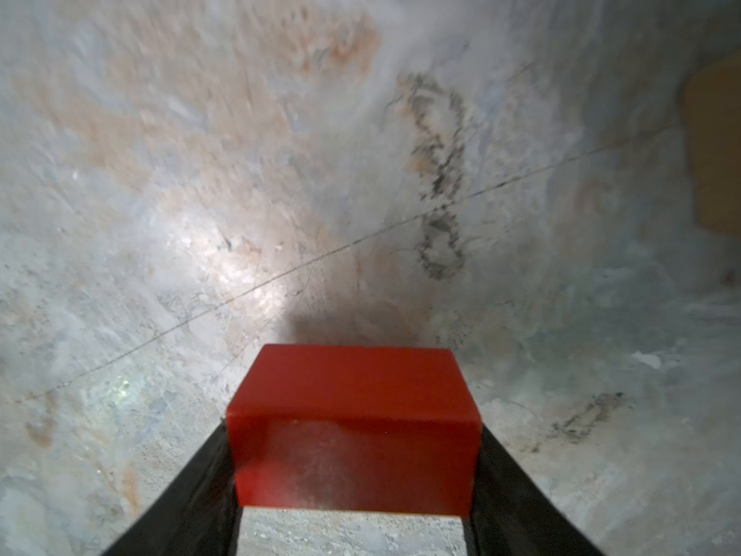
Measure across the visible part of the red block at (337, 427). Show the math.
Physical size ≈ 6.1 cm
Edges: (226, 422), (480, 434)
Size in the image = sqrt((480 - 226)^2 + (434 - 422)^2) = 254 px
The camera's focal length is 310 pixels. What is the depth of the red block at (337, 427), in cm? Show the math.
Depth = focal length * physical size / size in the image = 310 * 6.1 / 254 = 7.4 cm
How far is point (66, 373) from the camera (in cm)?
11.4
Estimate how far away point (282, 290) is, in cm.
10.5
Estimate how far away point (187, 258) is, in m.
0.102
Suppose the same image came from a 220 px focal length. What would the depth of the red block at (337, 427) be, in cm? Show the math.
Depth = focal length * physical size / size in the image = 220 * 6.1 / 254 = 5.3 cm
